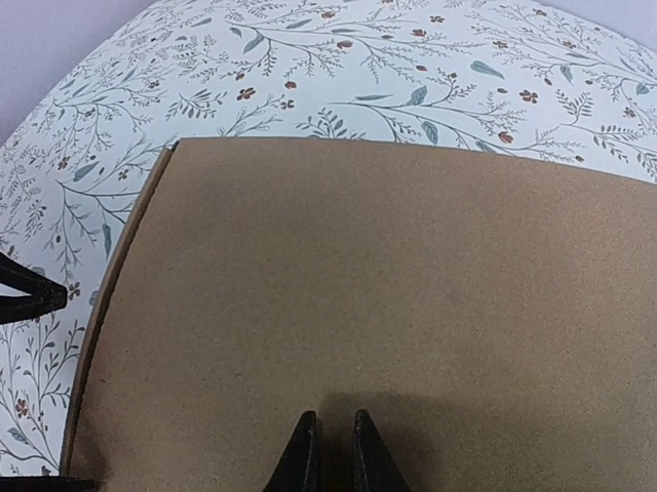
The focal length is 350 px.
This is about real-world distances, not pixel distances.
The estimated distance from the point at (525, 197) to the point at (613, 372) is 75mm.
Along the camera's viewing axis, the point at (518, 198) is 123mm out.
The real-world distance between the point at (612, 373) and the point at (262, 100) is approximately 285mm.
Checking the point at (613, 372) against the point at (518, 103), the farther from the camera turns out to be the point at (518, 103).
